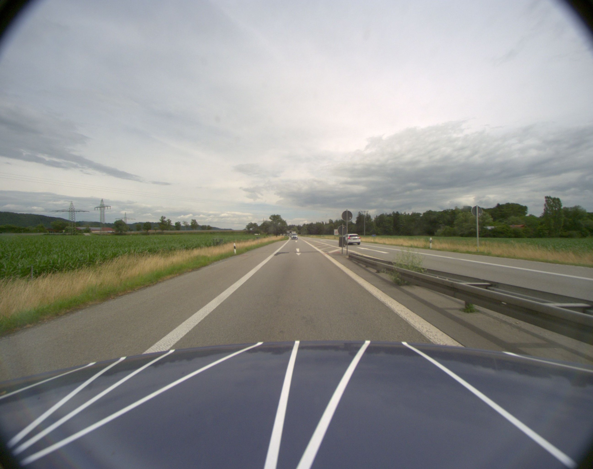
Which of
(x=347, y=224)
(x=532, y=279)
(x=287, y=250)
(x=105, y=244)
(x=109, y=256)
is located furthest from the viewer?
(x=105, y=244)

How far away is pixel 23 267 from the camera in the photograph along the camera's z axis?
11717mm

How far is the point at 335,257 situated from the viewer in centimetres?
1462

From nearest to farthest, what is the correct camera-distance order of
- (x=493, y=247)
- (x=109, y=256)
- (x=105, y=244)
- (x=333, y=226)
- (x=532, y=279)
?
(x=532, y=279)
(x=109, y=256)
(x=105, y=244)
(x=493, y=247)
(x=333, y=226)

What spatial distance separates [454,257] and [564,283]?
6.86 meters

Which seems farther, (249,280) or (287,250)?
(287,250)

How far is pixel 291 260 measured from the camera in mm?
13117

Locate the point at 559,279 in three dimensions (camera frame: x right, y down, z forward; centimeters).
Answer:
(882, 142, 701)

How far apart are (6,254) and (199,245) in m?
15.7

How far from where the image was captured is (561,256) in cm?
1935

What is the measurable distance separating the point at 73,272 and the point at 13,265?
2436mm

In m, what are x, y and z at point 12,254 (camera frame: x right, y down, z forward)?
(-23.18, 1.44, 16.94)

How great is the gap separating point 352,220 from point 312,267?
5734 mm

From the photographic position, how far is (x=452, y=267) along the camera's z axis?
9391mm

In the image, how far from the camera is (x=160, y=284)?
746 centimetres

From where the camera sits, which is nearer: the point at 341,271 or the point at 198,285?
the point at 198,285

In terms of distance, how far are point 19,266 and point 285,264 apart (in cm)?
1457

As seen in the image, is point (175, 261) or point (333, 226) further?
point (333, 226)

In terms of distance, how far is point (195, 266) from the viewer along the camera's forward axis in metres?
10.5

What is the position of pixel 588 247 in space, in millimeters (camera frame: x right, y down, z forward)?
(43235, 1588, 30929)

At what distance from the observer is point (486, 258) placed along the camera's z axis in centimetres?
1229

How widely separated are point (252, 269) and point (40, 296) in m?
8.03

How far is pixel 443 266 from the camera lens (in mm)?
9713
